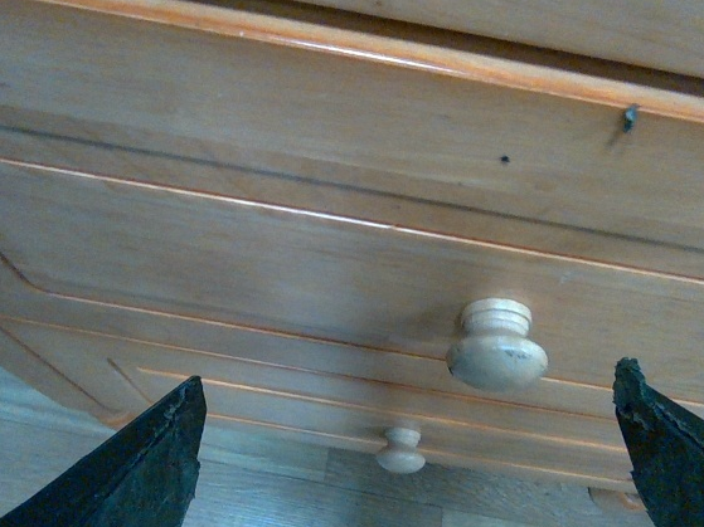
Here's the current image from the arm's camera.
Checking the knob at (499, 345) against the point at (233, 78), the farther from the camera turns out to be the knob at (499, 345).
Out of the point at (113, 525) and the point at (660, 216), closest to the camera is the point at (113, 525).
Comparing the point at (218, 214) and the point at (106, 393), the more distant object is the point at (106, 393).
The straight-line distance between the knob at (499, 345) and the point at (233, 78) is 8 centimeters.
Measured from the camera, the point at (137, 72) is 8 centimeters away.
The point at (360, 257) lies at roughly 11 centimeters from the camera.
